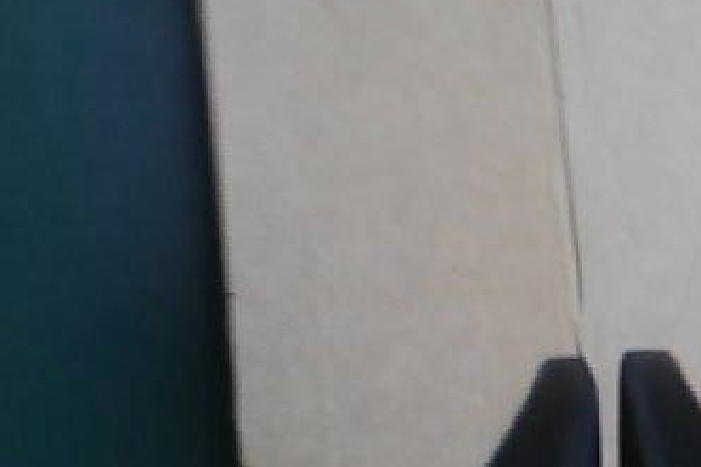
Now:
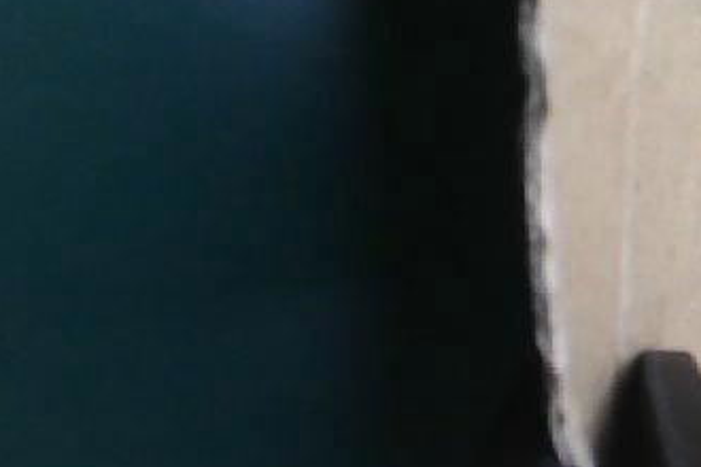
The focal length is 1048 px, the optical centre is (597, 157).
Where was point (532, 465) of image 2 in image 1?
on the gripper
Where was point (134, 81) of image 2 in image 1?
out of view
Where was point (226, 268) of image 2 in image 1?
out of view
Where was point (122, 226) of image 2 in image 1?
out of view
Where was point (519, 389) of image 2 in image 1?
on the gripper
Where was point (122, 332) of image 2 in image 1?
out of view
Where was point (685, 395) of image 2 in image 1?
on the gripper
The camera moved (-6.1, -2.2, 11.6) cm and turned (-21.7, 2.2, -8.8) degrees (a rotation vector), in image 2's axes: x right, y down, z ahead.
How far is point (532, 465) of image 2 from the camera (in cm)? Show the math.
Same point in image 1: it moves with the camera, so can't triangulate
Estimated depth ≈ 9.1 cm
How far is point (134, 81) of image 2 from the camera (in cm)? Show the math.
Same point in image 1: out of view, so can't triangulate
Estimated depth ≈ 14.0 cm
